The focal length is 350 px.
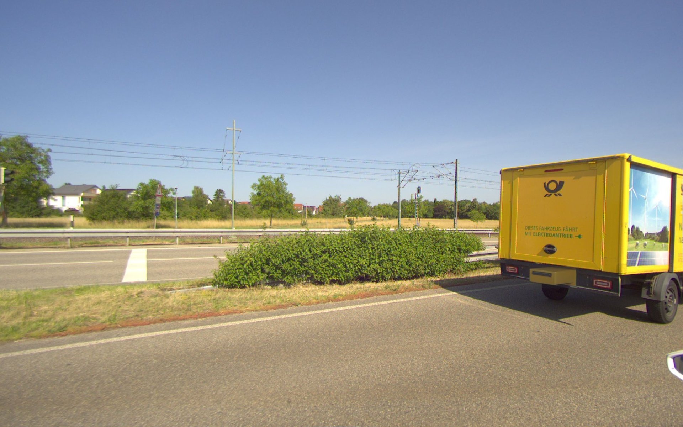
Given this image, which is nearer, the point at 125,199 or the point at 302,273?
the point at 302,273

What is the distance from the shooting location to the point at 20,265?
31.3 ft

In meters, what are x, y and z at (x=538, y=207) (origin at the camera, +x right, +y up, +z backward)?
(2.40, 0.11, -4.33)

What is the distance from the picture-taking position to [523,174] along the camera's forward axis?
4490 millimetres

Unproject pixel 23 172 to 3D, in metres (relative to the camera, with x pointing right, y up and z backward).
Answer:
(-30.88, 4.09, -33.72)

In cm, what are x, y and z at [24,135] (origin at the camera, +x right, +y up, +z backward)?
(-3136, 757, -3437)

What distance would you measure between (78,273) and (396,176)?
38.7 meters

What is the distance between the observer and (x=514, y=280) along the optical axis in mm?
4693

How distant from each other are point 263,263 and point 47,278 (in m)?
5.07

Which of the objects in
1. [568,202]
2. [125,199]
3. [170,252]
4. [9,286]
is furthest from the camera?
[125,199]

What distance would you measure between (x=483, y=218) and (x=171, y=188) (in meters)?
41.7

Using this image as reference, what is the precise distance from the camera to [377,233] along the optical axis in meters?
8.92

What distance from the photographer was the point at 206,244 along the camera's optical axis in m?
16.1

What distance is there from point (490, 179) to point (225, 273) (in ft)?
17.2

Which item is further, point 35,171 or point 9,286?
point 35,171

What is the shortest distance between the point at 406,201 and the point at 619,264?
5104 cm

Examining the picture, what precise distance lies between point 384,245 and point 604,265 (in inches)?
201

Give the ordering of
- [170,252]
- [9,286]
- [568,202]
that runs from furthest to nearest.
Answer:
[170,252] > [9,286] > [568,202]

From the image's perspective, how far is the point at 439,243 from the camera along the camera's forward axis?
9.81 metres

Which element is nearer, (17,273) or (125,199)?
(17,273)

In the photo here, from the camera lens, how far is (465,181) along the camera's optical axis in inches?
206

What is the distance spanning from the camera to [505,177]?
4697 millimetres

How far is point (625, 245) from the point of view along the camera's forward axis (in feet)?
15.2
